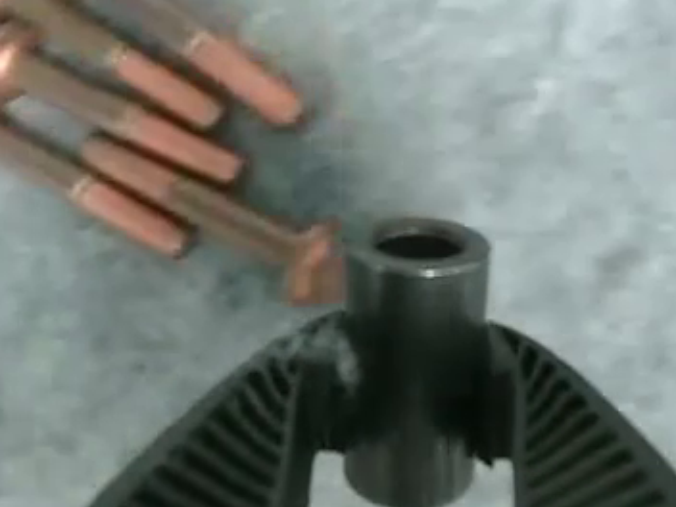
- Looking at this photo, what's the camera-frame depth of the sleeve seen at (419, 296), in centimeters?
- 11cm
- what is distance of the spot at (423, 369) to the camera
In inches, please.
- 4in
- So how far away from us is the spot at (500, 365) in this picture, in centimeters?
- 11cm
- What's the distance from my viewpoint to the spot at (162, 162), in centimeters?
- 21cm
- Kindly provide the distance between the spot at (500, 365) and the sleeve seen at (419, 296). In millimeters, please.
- 16mm
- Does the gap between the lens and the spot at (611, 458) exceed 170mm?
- No
